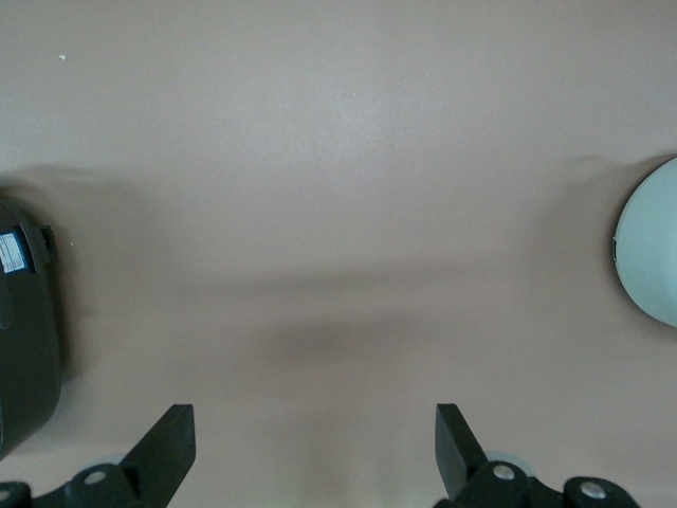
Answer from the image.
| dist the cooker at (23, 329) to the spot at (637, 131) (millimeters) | 824 |
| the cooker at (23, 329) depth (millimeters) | 484 |
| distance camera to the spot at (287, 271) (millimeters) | 581 |
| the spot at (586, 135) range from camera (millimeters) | 552 |
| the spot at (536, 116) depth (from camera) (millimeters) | 547 |
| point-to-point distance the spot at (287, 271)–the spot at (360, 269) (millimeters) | 103 |
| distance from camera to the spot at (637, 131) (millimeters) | 551 |
